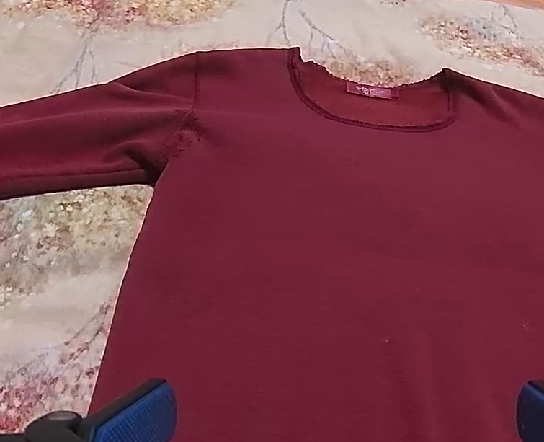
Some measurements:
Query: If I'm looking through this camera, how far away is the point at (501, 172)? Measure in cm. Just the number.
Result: 47
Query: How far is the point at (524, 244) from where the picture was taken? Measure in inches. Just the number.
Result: 16
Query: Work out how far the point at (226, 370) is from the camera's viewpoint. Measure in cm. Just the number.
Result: 31
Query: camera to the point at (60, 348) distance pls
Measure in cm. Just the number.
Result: 31
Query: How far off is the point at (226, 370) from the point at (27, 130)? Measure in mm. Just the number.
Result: 273
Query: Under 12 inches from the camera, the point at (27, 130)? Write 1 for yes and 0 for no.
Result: 0
